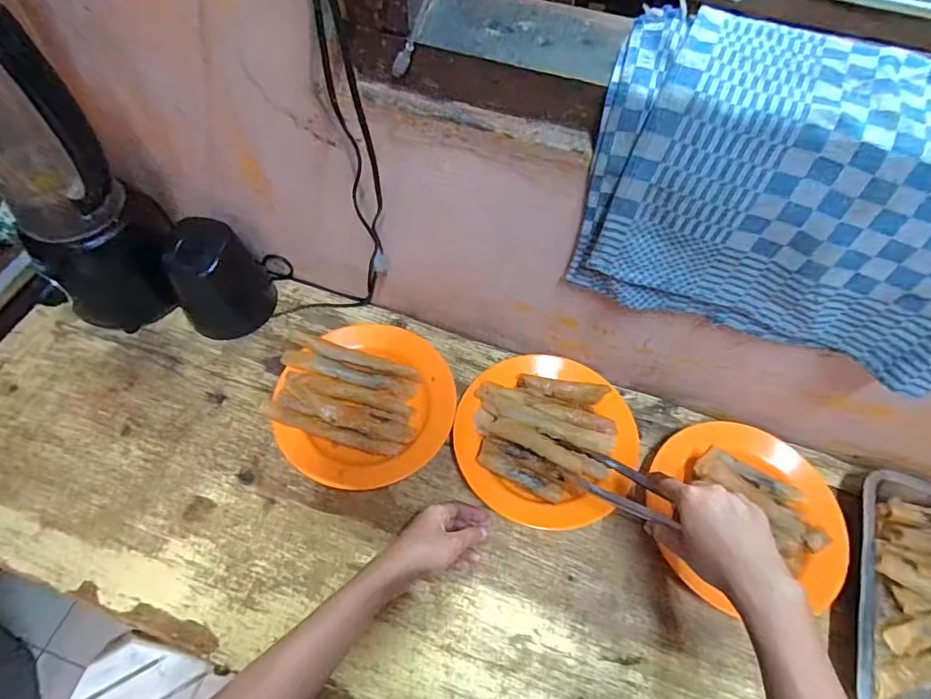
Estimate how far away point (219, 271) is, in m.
0.614
